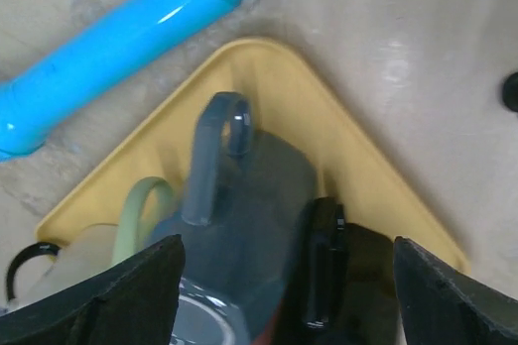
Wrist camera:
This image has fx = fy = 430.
Would turning the camera left reduce the error in centring the blue tube?
Answer:
yes
In the camera image, the grey-blue mug is present on which side of the blue tube: right or left?
Answer:
right
If the photo is cropped starting at the lower edge, would the blue tube be removed before the grey-blue mug?
Answer:
no
